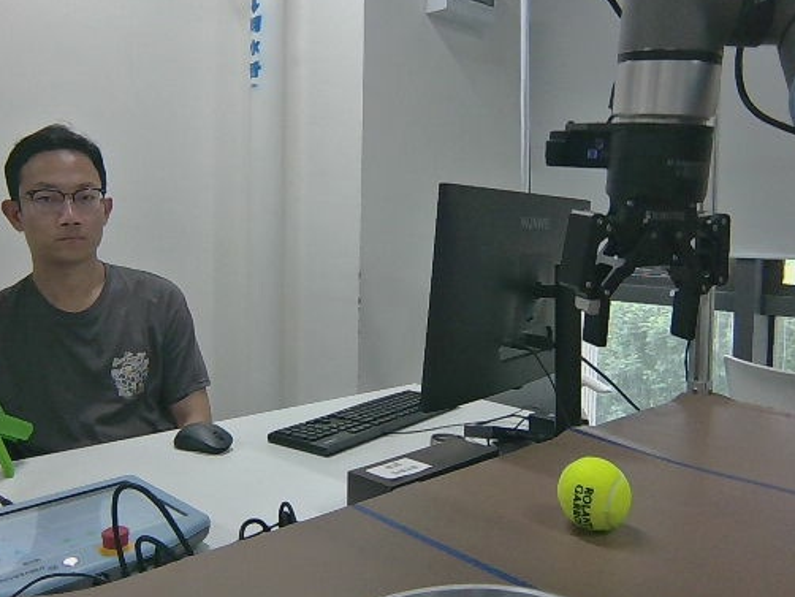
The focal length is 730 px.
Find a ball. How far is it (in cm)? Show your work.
Pixel: (593, 490)
Edges: (594, 456), (594, 531)
Apparent size = 531 - 456 = 75 px
True size ~ 6.8 cm
Depth = focal length * true size / apparent size = 730 * 6.8 / 75 = 66.2 cm
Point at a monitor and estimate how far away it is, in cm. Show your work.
Pixel: (504, 327)
Edges: (501, 393), (518, 192)
Apparent size = sqrt((518 - 501)**2 + (393 - 192)**2) = 202 px
True size ~ 31.7 cm
Depth = focal length * true size / apparent size = 730 * 31.7 / 202 = 114.6 cm
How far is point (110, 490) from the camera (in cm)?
98.3
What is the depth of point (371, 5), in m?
2.35
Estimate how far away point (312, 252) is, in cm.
249.0
